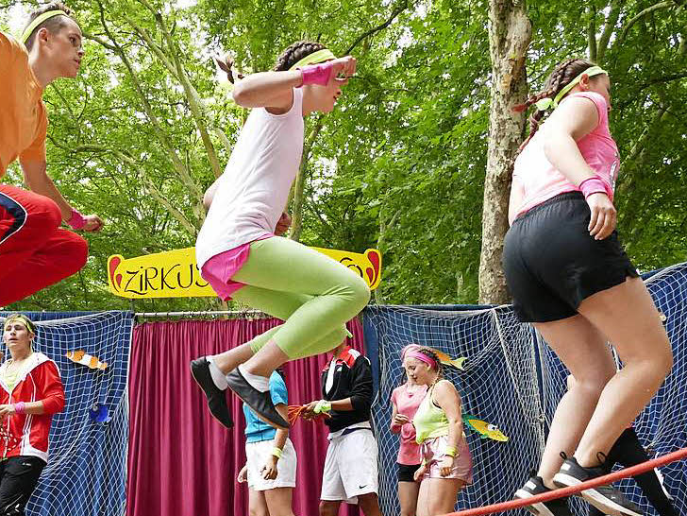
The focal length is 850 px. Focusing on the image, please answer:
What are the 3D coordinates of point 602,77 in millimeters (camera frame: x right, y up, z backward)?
(1054, 735, -3493)

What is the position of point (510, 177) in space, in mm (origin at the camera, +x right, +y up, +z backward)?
(1675, 811, -8600)

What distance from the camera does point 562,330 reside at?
3256 millimetres

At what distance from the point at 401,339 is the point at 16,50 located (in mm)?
6313

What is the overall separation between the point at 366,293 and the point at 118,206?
16821mm

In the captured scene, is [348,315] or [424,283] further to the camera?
[424,283]

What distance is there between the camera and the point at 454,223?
12.8m

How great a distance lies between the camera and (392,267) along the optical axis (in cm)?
1540

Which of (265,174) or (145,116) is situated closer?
(265,174)

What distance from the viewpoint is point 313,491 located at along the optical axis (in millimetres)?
8332

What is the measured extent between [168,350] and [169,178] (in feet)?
37.6

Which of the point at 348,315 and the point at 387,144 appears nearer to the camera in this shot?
the point at 348,315

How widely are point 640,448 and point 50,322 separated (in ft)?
19.0

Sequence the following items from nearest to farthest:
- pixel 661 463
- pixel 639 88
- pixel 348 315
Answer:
1. pixel 661 463
2. pixel 348 315
3. pixel 639 88

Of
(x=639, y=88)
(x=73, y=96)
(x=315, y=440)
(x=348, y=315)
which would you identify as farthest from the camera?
(x=73, y=96)

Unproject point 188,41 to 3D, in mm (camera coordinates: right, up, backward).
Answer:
(-3210, 4474, -17563)

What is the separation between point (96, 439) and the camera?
8.37 m

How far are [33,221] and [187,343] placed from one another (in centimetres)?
612

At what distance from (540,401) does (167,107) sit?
12.4 m

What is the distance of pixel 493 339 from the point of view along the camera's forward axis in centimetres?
887

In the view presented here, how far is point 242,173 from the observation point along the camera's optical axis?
344cm

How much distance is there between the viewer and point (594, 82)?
11.3ft

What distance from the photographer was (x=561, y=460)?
3238 mm
